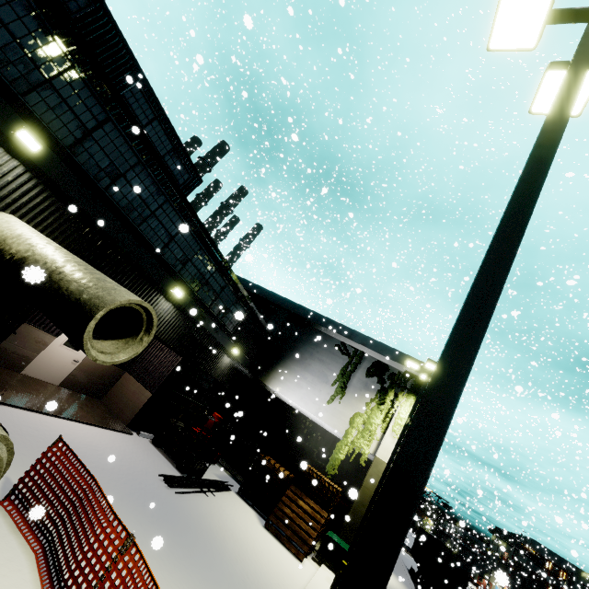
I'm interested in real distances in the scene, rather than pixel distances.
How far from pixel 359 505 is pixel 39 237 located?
1645 cm

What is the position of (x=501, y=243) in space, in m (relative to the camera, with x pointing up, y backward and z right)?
(0.38, -2.19, 1.53)

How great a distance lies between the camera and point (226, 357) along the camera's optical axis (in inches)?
635

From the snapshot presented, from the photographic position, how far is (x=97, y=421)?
34.9 ft

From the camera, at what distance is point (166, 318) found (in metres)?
11.7

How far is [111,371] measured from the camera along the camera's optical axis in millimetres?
12883

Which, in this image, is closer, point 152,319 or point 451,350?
point 451,350

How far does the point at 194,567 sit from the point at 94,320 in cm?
665

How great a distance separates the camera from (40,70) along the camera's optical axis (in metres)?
6.49

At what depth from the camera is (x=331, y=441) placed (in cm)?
2022

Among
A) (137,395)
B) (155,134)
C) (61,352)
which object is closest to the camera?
(61,352)

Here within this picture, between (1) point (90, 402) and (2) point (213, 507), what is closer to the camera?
(2) point (213, 507)

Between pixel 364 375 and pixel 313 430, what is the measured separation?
20.0 feet

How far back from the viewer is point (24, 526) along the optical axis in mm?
4863

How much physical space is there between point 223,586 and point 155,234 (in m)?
9.98

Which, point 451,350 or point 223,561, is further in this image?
point 223,561

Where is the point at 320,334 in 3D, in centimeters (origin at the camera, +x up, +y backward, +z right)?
(-277, -2036, 181)

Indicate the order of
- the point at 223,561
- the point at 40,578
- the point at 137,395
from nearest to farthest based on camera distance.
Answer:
the point at 40,578 → the point at 223,561 → the point at 137,395

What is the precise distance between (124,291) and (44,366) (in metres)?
9.20

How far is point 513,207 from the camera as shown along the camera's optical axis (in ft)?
7.68

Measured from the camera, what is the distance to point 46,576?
14.2 feet

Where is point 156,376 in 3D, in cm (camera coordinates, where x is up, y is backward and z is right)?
(-364, -1302, -608)

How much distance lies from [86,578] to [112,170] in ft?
29.1
